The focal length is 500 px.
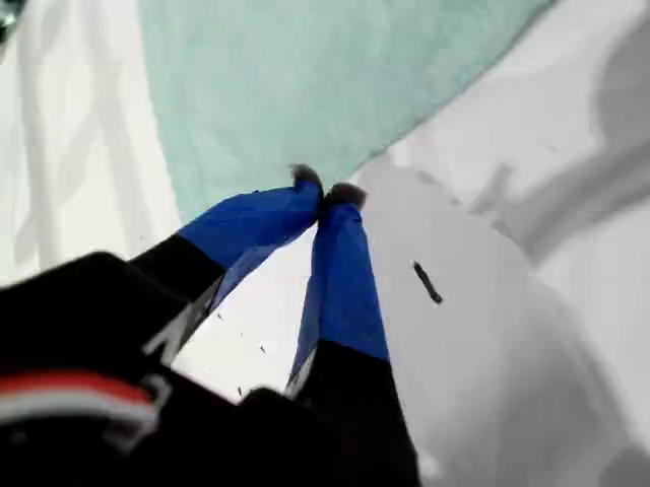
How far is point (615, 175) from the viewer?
12.7cm

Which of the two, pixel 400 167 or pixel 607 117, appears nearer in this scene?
pixel 607 117

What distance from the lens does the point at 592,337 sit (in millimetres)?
136

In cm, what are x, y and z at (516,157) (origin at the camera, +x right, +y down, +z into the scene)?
(5.6, -2.5, 14.4)

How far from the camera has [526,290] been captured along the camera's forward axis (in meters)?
0.15

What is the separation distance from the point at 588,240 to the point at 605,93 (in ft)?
0.12

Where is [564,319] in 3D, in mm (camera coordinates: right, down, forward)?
(68, 21, 141)

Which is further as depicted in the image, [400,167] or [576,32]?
[400,167]

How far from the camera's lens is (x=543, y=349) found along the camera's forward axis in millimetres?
145

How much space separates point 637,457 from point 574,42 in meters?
0.11

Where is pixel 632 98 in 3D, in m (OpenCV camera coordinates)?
(0.075, -0.035, 0.121)

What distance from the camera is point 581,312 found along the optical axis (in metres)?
0.14

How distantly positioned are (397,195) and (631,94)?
0.08 m

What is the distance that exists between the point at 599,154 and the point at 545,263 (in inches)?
1.29

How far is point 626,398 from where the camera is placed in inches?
5.17

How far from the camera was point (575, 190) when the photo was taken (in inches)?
5.30

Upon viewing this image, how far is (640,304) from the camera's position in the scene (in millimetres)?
126

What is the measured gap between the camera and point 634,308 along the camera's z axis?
0.13 meters

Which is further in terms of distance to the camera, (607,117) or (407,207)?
(407,207)
